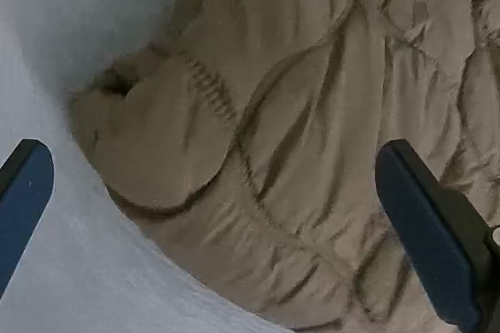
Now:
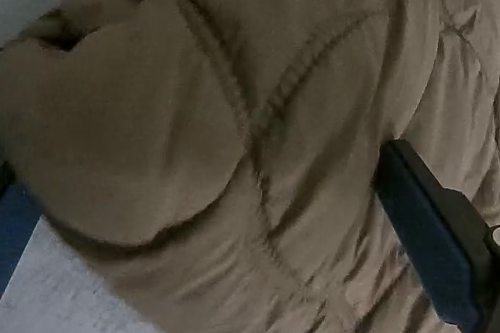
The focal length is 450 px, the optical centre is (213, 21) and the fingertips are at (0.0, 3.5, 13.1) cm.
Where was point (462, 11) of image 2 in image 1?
[411, 28]
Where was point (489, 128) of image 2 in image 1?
[449, 117]
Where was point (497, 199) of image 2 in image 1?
[468, 173]
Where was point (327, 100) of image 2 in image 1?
[283, 110]
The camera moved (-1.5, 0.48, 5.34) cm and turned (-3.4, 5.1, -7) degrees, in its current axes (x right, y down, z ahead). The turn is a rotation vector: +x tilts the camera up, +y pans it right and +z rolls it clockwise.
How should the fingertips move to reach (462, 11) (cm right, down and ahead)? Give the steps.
Same point in image 1: (411, 28)
Lens distortion: too large to triangulate
Depth: about 13.9 cm
Right of the camera: about 8.7 cm
Down from the camera: about -0.4 cm
From the fingertips = (right, down, depth) - fingertips = (8.7, -0.4, 13.9) - (0.0, 3.5, 13.1) = (8.7, -3.9, 0.8) cm
Between the fingers? no
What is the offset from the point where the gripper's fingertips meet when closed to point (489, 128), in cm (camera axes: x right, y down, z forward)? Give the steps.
Same point in image 1: (449, 117)
Lens distortion: too large to triangulate
Depth: about 13.9 cm
Right of the camera: about 10.2 cm
Down from the camera: about 3.9 cm
From the fingertips = (right, down, depth) - fingertips = (10.2, 3.9, 13.9) - (0.0, 3.5, 13.1) = (10.2, 0.4, 0.8) cm
Between the fingers? no
